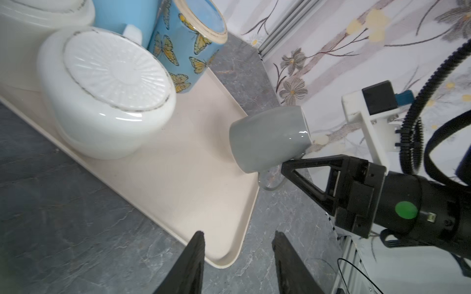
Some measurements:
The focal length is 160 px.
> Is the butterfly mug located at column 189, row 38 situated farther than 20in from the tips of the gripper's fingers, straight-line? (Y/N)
N
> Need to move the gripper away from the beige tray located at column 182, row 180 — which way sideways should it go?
right
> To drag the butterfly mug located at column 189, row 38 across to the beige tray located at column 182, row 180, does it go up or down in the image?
down
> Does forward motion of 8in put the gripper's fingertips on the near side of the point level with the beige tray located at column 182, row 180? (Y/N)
N
